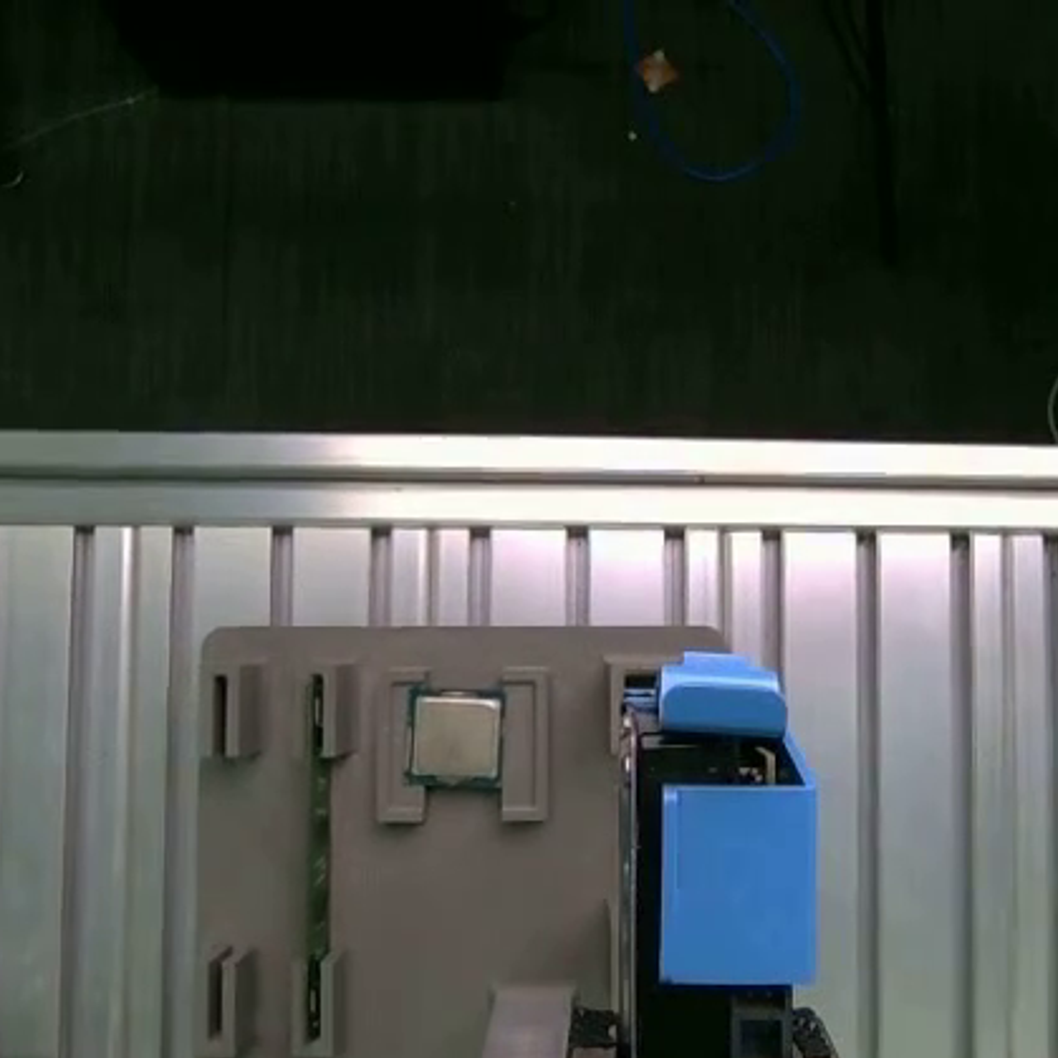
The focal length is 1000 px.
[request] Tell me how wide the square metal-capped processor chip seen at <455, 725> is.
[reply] 34 mm
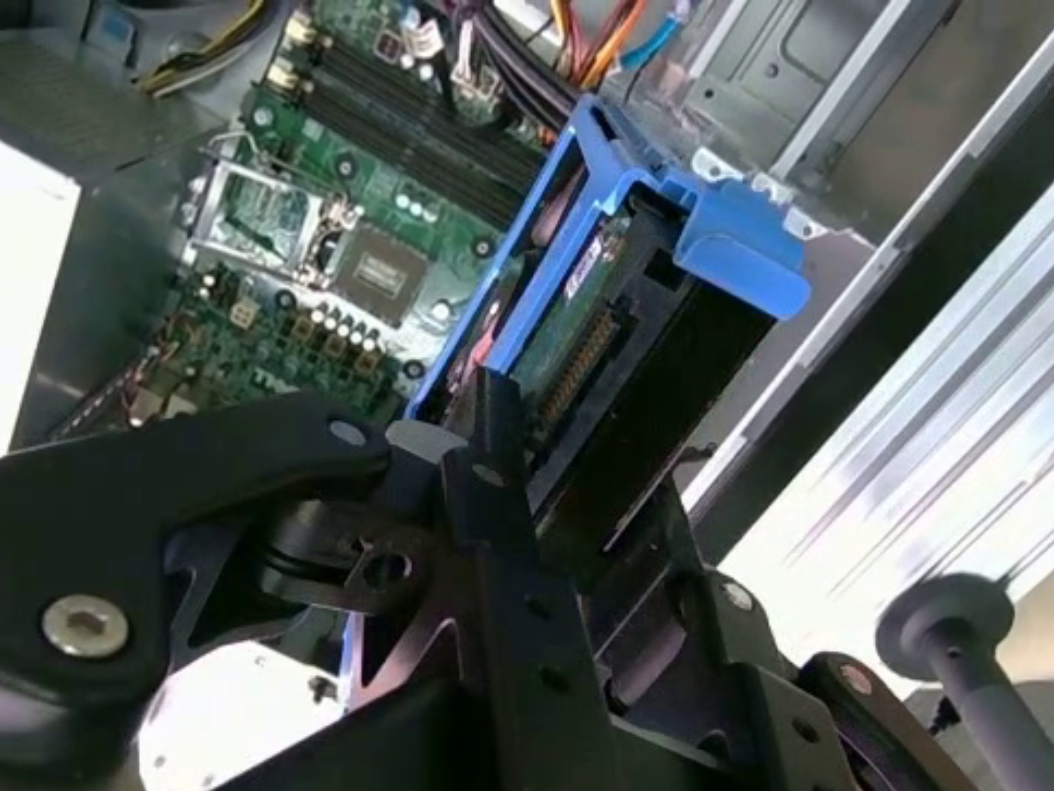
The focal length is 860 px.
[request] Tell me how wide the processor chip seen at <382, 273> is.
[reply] 41 mm
